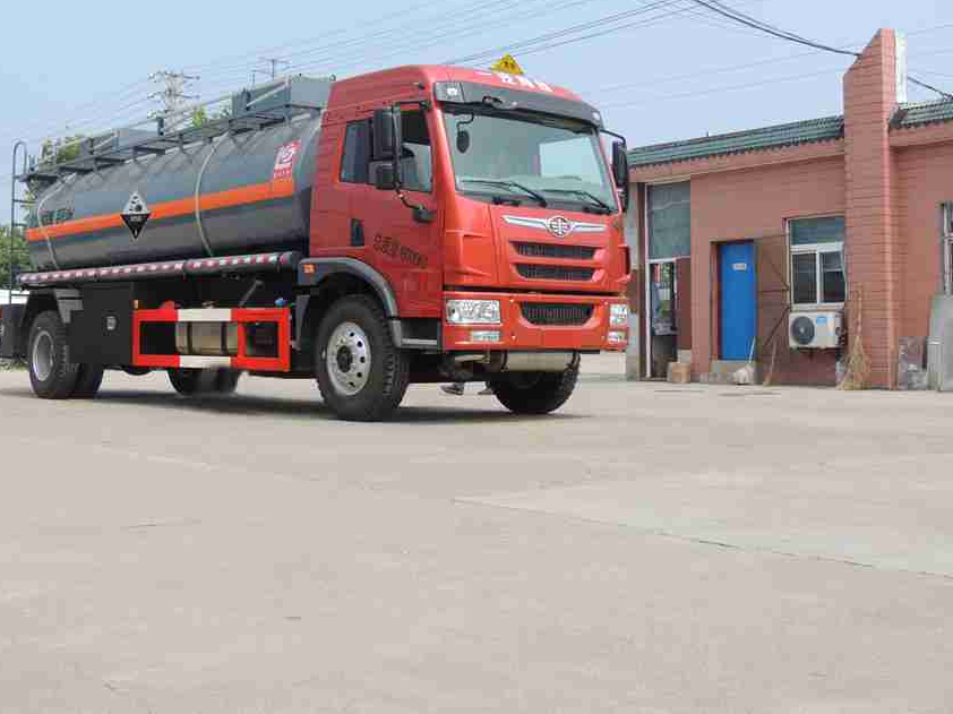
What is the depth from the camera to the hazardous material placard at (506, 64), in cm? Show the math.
Edges: (491, 65), (525, 72)
True size across the line of sight ≈ 29.0 cm
Apparent size = √((525 − 491)² + (72 − 65)²) = 35 px
Focal length ≈ 1310 px
Depth = focal length × true size / apparent size = 1310 × 29.0 / 35 = 1085.4 cm
